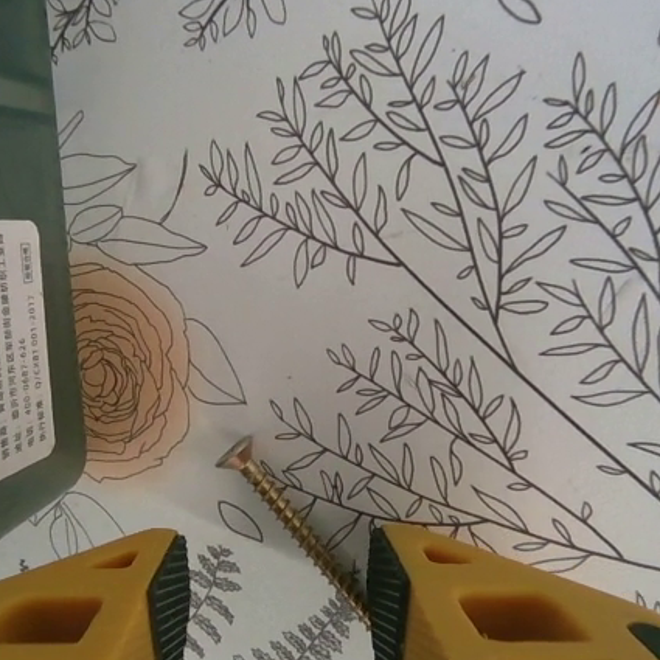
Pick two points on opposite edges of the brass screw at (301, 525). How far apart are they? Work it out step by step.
Real size ≈ 3.0 cm
Endpoints: (231, 449), (358, 586)
Apparent size = √((358 - 231)² + (586 - 449)²) = 187 px
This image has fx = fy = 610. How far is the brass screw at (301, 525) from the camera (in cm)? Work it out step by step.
Depth = focal length × real size / apparent size = 610 × 3.0 / 187 = 9.8 cm
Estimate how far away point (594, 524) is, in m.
0.08
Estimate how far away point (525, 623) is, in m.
0.07
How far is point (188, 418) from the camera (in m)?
0.10
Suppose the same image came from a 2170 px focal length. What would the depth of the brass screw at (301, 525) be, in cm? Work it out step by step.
Depth = focal length × real size / apparent size = 2170 × 3.0 / 187 = 34.8 cm
